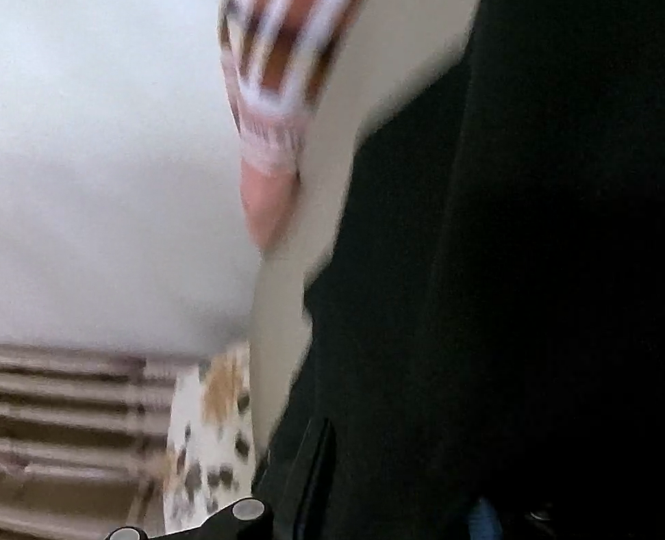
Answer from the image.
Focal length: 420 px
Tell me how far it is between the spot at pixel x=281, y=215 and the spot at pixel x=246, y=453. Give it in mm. 469 mm
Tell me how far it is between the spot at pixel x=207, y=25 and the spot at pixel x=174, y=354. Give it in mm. 1028 mm
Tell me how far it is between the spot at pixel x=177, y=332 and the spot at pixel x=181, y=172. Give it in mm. 623 mm
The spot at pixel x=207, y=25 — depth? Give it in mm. 579 mm
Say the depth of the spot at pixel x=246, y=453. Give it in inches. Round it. 30 in
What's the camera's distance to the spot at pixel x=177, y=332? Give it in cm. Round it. 126 cm
